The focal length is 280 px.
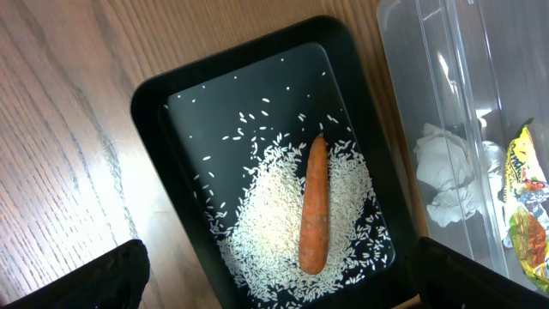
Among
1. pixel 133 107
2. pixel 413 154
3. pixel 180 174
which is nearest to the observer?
pixel 133 107

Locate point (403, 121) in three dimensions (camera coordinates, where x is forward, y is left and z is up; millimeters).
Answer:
(284, -130, 34)

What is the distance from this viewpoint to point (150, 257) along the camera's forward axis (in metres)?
0.267

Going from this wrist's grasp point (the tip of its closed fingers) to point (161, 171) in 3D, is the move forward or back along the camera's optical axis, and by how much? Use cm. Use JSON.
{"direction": "forward", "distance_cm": 13.1}

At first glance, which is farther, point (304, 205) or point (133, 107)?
point (304, 205)

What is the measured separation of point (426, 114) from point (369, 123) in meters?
0.070

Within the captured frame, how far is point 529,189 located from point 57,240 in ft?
1.471

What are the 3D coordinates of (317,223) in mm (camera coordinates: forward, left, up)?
(255, -38, -63)

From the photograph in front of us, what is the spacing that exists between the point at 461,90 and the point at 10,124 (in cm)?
36.7

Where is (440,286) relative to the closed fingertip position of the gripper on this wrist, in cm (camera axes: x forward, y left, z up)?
(-1.5, -4.8, -0.4)

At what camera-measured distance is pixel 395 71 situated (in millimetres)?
275

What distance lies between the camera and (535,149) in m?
0.274

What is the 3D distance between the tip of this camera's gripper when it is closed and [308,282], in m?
0.220

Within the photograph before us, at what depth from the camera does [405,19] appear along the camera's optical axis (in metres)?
0.271

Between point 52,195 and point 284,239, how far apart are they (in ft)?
0.710

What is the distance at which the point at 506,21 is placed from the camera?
293mm

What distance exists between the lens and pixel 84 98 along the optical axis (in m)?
0.243

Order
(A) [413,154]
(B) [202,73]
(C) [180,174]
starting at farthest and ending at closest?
(A) [413,154], (C) [180,174], (B) [202,73]

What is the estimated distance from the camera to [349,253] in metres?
0.292

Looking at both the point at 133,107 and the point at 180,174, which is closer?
the point at 133,107

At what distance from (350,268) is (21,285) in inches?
12.40

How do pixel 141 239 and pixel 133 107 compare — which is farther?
pixel 141 239

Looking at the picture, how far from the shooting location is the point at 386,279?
11.64 inches

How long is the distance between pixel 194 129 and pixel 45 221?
15.8 centimetres

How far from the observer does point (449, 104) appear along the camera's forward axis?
0.704ft

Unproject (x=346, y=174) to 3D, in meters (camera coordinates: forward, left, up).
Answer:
(0.281, -0.071, -0.020)

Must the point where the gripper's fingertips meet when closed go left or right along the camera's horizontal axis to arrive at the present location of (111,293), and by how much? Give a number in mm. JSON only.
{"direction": "left", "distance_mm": 45}
